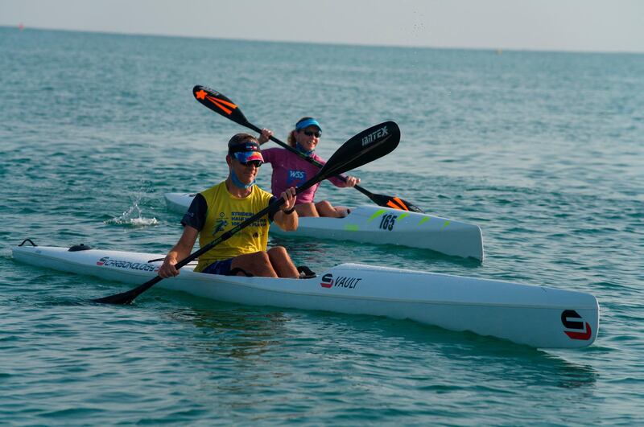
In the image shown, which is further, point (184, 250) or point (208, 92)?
point (208, 92)

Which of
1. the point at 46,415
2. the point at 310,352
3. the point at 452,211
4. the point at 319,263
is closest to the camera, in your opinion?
the point at 46,415

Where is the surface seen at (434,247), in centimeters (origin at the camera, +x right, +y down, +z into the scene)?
(146, 44, 2305)

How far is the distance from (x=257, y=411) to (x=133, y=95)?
6500 centimetres

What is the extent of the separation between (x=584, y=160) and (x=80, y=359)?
3182 cm

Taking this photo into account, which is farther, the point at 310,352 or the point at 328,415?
the point at 310,352

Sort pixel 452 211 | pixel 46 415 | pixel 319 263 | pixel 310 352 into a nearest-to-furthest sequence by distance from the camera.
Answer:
pixel 46 415 → pixel 310 352 → pixel 319 263 → pixel 452 211

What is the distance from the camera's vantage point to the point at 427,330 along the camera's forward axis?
15234 millimetres

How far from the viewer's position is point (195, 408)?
11.8 m

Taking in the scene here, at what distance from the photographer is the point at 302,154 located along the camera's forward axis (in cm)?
2287

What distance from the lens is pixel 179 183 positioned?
32.5 m

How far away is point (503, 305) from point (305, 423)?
345 cm

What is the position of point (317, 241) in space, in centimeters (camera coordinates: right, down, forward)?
(-6, 38, 2387)

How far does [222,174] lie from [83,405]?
77.4ft

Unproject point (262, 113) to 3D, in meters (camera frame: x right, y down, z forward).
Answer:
(-2.32, -3.86, 68.44)

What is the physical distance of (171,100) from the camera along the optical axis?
2874 inches

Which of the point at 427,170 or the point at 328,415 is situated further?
the point at 427,170

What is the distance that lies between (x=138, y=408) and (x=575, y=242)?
1334cm

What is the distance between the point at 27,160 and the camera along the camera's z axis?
34844 millimetres

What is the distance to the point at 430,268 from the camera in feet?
70.2

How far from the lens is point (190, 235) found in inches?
612

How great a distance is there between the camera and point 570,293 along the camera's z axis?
13.9 metres

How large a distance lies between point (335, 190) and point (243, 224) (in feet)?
57.9
